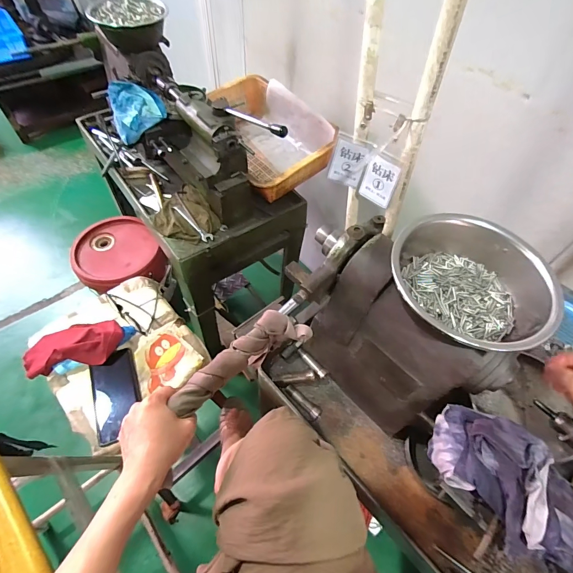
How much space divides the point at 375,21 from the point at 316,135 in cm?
52.4

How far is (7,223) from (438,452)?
207.5 centimetres

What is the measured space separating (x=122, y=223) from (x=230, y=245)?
71.3 cm

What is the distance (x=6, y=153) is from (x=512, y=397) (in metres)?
2.798

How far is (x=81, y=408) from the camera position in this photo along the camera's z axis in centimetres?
61.0

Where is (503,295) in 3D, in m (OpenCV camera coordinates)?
(0.269, 0.011, 0.424)

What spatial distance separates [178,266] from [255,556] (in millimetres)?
611

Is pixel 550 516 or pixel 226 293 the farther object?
pixel 226 293

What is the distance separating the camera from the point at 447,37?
0.412 meters

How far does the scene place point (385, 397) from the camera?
1.798 ft

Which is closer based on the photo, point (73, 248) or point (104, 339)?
point (104, 339)

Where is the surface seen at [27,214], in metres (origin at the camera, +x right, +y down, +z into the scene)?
(-1.276, -0.355, 1.681)

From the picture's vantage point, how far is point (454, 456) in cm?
39.2

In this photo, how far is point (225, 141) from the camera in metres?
0.677

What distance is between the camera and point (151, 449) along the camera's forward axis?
1.180 feet

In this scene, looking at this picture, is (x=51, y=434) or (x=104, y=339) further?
(x=51, y=434)

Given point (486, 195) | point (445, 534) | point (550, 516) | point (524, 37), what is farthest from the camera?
point (486, 195)

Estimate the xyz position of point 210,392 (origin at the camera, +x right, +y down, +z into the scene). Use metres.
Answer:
(-0.093, 0.130, 0.420)

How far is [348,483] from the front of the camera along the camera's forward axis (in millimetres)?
370

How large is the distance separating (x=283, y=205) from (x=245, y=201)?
14.4 cm

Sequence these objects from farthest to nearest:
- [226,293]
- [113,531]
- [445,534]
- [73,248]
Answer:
[226,293] > [73,248] > [445,534] > [113,531]

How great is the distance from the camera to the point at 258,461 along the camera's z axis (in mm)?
361

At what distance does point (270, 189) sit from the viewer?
0.841m
